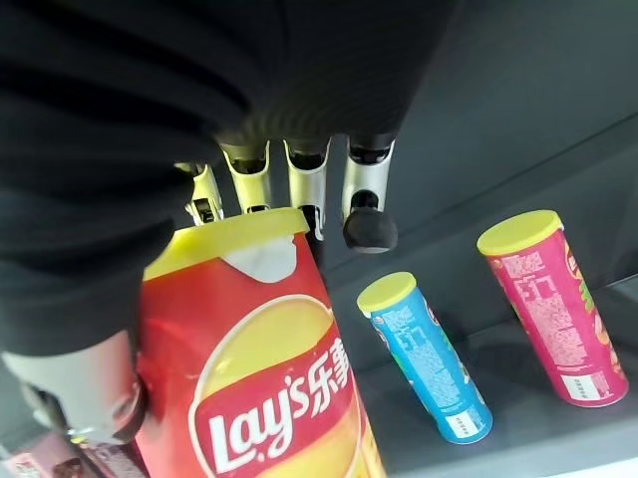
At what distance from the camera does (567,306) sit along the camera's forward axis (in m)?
0.275

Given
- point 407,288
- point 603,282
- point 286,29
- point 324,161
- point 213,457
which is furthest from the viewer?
point 603,282

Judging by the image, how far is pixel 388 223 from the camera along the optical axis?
130 millimetres

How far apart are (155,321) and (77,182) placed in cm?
4.4

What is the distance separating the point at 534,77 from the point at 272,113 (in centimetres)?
44.1

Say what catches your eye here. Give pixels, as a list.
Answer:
- pink tube (553, 304)

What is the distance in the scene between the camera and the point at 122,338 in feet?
0.214

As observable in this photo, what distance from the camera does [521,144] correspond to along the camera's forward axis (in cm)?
39.6

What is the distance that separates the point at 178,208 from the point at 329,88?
1.59 inches

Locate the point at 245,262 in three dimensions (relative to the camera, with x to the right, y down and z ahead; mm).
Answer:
(-16, 2, 86)

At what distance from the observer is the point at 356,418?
99 mm

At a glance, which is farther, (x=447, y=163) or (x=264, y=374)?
(x=447, y=163)

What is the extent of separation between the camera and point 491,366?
0.420m

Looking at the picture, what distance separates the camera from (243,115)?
0.064 meters

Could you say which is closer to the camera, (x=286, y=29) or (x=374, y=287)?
(x=286, y=29)

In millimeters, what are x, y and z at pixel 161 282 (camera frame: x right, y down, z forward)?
(-36, 7, 81)

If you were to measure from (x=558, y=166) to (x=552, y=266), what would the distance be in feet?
0.673

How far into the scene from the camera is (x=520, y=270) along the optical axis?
0.898 feet
